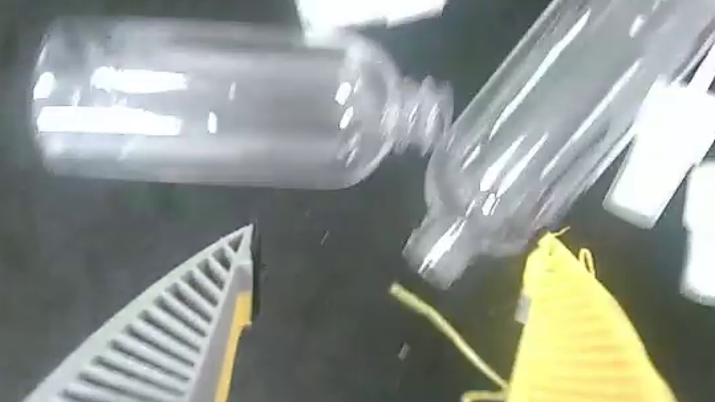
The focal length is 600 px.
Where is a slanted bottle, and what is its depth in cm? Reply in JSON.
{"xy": [575, 101], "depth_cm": 18.8}
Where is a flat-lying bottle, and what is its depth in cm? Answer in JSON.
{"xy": [216, 101], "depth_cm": 17.1}
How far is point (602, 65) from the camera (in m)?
0.19
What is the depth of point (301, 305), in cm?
20.7
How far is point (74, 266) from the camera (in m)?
0.20
